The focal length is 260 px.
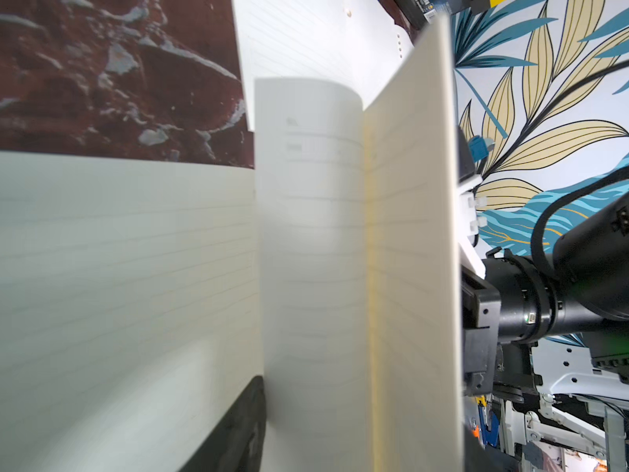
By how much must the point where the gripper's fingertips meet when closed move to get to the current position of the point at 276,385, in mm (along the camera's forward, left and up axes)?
(0, 22, 1)

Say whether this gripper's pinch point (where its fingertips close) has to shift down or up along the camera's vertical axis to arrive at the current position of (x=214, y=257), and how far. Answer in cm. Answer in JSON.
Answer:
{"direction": "up", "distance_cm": 3.9}

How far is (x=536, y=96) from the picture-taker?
20.18 inches

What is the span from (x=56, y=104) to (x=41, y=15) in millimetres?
30

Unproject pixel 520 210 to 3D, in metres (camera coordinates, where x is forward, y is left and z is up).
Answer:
(0.579, -0.487, 0.057)

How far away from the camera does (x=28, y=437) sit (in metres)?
0.099

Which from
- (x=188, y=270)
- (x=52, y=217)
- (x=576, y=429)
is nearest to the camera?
(x=52, y=217)

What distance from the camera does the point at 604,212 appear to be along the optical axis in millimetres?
141

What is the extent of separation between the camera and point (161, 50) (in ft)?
0.461

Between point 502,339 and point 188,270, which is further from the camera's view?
point 502,339

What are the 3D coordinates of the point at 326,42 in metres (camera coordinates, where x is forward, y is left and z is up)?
(0.254, -0.013, 0.175)

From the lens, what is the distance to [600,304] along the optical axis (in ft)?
0.490

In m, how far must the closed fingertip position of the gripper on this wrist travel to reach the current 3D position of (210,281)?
0.090

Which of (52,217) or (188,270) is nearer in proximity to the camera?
(52,217)

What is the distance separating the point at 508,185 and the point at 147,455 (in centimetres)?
73.0

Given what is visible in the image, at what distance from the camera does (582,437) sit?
3.044 ft

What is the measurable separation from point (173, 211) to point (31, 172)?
0.157 feet

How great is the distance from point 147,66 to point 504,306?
0.819 feet

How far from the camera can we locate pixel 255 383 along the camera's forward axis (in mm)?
90

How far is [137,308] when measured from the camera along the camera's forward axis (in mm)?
125

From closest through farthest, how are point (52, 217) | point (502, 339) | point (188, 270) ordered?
point (52, 217) → point (188, 270) → point (502, 339)

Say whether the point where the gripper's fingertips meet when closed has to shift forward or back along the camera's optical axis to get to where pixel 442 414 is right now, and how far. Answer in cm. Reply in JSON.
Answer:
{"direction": "back", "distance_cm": 3.3}

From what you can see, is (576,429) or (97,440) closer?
(97,440)

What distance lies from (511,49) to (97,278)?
0.754m

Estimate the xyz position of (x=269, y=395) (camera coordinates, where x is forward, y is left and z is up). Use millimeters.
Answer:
(96, 15, -53)

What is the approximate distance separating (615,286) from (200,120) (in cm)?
25.4

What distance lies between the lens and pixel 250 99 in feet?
0.594
